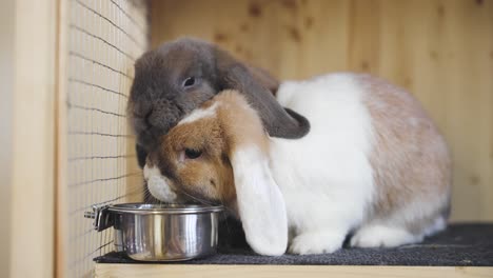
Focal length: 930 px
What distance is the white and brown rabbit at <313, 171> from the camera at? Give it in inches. 37.3 in.
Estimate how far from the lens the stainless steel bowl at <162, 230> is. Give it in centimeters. 85.4 cm.
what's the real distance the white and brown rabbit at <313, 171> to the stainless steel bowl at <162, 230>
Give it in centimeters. 18.1 cm.
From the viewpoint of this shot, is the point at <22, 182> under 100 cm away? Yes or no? Yes.
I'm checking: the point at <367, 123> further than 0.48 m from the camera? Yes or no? Yes.
